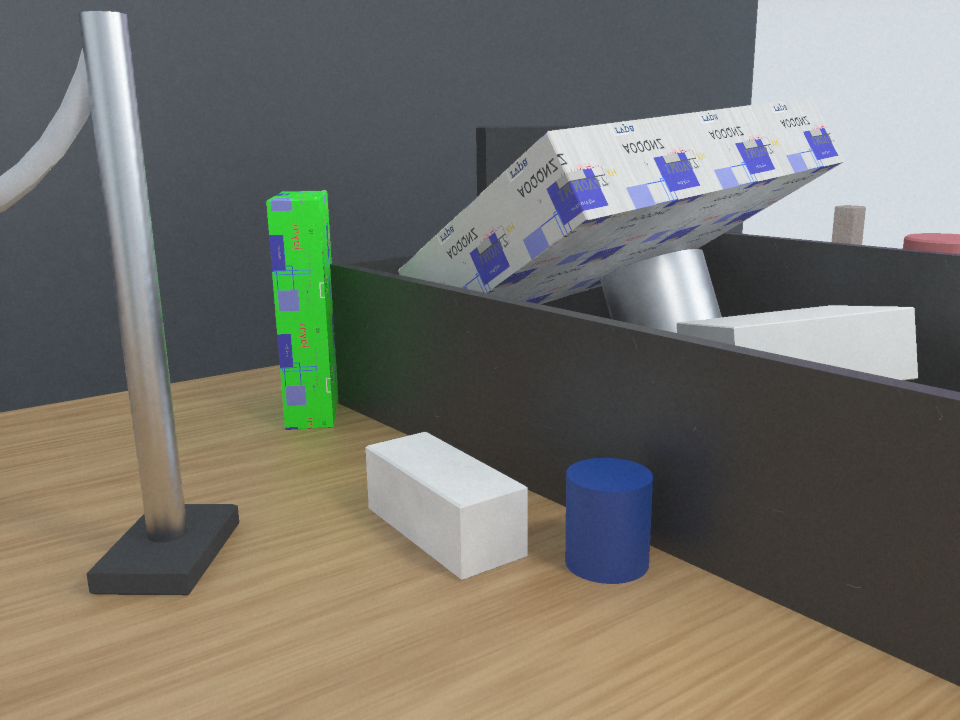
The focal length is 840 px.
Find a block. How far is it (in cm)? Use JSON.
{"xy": [448, 503], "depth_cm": 42.8}
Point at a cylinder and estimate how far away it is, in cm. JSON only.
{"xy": [608, 520], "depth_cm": 41.6}
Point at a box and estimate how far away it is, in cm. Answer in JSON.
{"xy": [304, 307], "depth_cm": 62.9}
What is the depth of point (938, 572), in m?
0.342
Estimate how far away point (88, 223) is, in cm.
305.2
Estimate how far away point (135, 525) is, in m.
0.464
